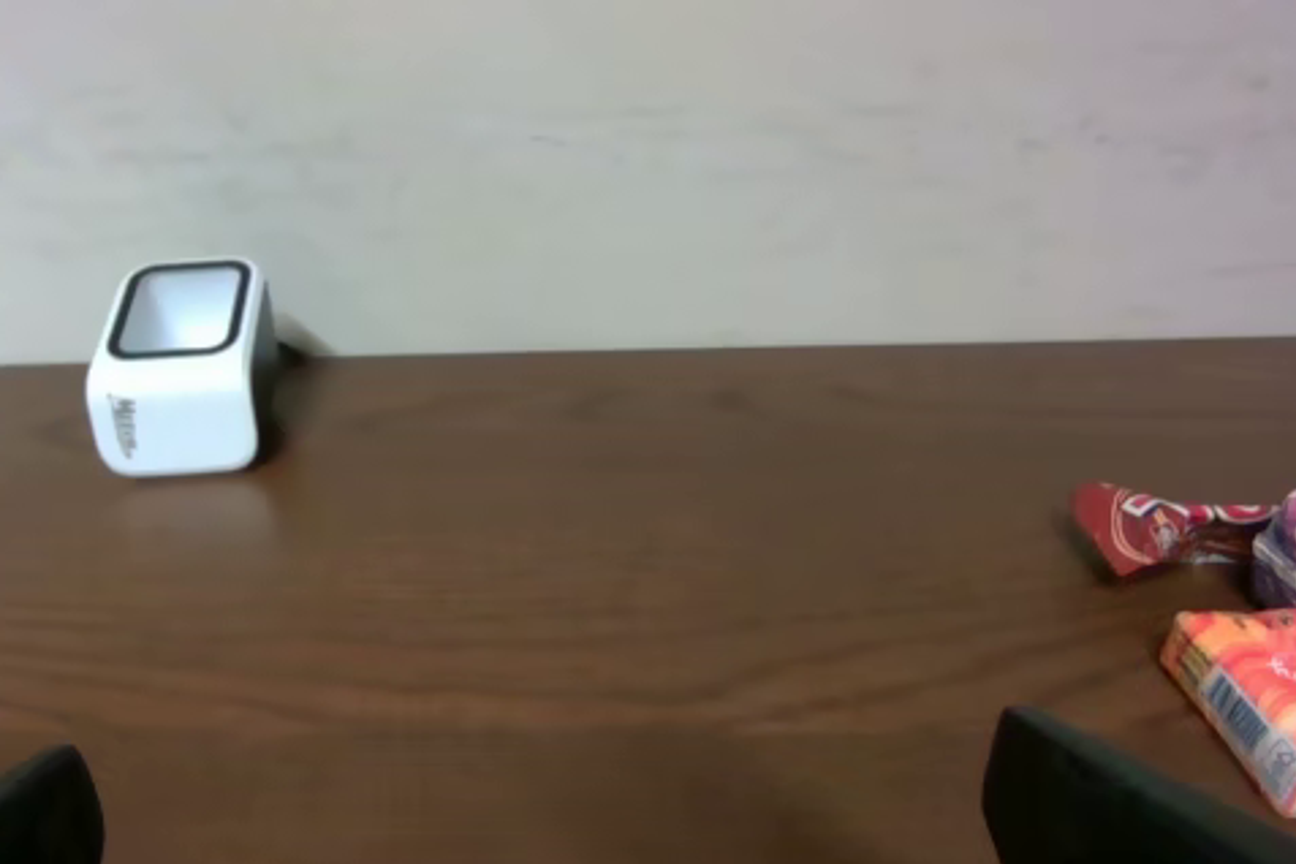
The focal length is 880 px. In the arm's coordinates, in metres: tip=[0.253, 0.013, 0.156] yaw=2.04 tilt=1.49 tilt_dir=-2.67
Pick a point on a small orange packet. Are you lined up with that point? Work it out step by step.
Small orange packet: at (1283, 675)
Spot straight below the gripper: below the picture
Gap right in the picture ≈ 0.248 m
Gap up in the picture ≈ 0.159 m
Picture right, in the arm's axes = (cos(yaw), sin(yaw)) = (cos(2.04), sin(2.04)) = (-0.452, 0.892)
Picture up, in the arm's axes = (-sin(yaw), cos(yaw)) = (-0.892, -0.452)
Move = gap right × picture right + gap up × picture up = 0.248 × (-0.452, 0.892) + 0.159 × (-0.892, -0.452) = (-0.254, 0.149) m
Goal = tip + move = (0.253, 0.013) + (-0.254, 0.149) = (-0.001, 0.162) m
Length of the move = √((-0.254)² + 0.149²) = 0.294 m
Lined up (within 0.02 m)? 0.294 ≥ 0.02, so no
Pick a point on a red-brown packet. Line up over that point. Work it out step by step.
Red-brown packet: at (1153, 531)
Spot straight below the gripper: below the picture
Gap right in the picture ≈ 0.252 m
Gap up in the picture ≈ 0.238 m
Picture right, in the arm's axes = (cos(yaw), sin(yaw)) = (cos(2.04), sin(2.04)) = (-0.452, 0.892)
Picture up, in the arm's axes = (-sin(yaw), cos(yaw)) = (-0.892, -0.452)
Move = gap right × picture right + gap up × picture up = 0.252 × (-0.452, 0.892) + 0.238 × (-0.892, -0.452) = (-0.326, 0.117) m
Goal = tip + move = (0.253, 0.013) + (-0.326, 0.117) = (-0.073, 0.130) m
Length of the move = √((-0.326)² + 0.117²) = 0.346 m
Lined up already (within 0.02 m)? 0.346 ≥ 0.02, so no
